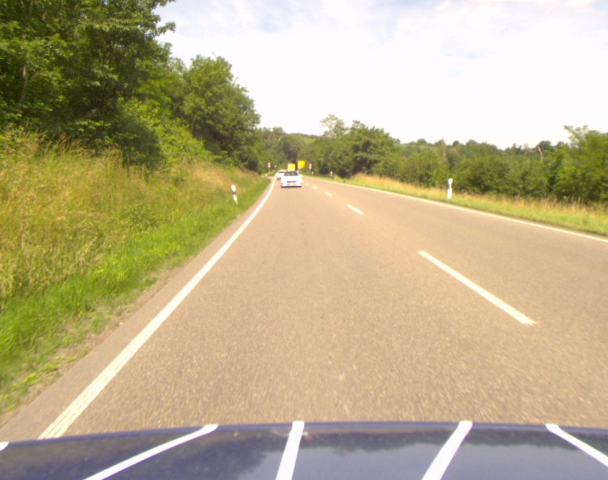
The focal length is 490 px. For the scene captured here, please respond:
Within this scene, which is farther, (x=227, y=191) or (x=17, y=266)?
(x=227, y=191)

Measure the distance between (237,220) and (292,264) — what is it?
8148mm

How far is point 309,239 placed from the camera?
39.9ft

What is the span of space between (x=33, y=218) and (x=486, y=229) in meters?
10.8

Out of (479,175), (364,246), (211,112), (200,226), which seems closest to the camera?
(364,246)

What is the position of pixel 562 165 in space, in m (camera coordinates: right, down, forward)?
(17.84, -5.24, 33.99)

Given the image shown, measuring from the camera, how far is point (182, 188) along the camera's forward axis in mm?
21709

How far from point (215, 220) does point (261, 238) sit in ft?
14.6

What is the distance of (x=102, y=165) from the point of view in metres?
14.4

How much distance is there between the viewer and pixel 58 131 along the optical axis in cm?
1426

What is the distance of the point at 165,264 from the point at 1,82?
348 inches

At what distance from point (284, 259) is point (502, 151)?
112 ft

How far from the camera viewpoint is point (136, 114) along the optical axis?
23660 mm

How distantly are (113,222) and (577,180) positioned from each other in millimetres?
29020

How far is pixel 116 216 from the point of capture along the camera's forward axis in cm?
1245

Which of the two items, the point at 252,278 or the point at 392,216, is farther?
the point at 392,216

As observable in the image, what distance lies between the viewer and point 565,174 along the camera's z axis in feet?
112

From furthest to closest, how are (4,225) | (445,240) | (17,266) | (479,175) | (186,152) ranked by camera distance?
(479,175) → (186,152) → (445,240) → (4,225) → (17,266)

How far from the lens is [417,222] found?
49.5ft

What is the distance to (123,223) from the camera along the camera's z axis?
12326 mm

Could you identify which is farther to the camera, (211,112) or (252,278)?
(211,112)

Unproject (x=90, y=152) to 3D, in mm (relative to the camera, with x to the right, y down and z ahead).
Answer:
(-7031, -2899, 15985)

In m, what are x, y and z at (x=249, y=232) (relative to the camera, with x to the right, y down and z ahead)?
(-1.48, -0.26, 13.54)
